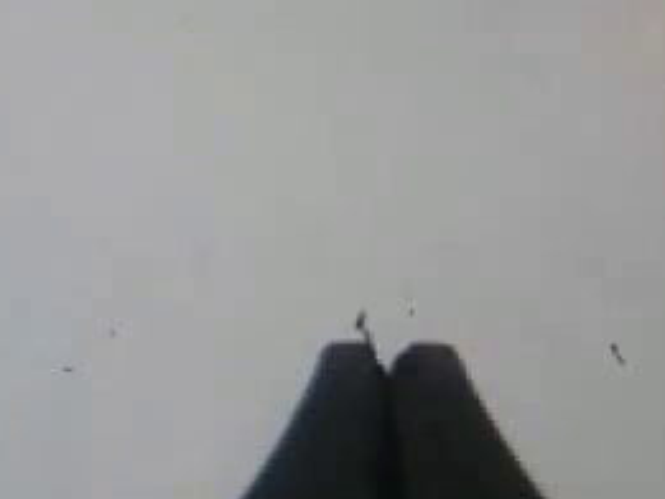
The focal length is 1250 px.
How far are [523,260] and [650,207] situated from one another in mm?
47

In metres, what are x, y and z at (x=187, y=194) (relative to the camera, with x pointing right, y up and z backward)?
(-0.047, 0.018, -0.404)

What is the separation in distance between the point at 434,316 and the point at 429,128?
89mm

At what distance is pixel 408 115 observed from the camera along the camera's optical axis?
0.428 m

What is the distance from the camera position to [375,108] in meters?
0.431

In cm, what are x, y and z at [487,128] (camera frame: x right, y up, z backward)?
(5.2, 4.1, -41.9)

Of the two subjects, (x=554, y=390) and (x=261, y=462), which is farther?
(x=554, y=390)

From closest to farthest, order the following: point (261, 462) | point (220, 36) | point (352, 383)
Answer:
point (352, 383) < point (261, 462) < point (220, 36)

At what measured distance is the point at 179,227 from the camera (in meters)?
0.393

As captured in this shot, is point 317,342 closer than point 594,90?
Yes

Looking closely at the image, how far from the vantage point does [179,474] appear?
1.051 feet

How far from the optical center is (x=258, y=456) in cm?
28.9

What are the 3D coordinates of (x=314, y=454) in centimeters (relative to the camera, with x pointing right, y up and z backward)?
(-0.1, -1.5, -9.6)

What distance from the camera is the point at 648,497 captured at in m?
0.305

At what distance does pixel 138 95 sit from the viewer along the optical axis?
44.6 cm

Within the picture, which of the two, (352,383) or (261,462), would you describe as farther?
(261,462)

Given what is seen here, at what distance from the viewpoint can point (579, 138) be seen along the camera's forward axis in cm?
41.3

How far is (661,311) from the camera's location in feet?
1.155

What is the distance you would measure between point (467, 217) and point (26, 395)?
0.138m

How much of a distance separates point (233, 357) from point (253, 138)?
100mm

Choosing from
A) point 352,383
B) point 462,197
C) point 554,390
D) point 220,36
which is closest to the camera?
point 352,383

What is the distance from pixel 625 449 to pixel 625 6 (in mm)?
211

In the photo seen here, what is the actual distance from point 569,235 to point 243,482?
5.57 inches
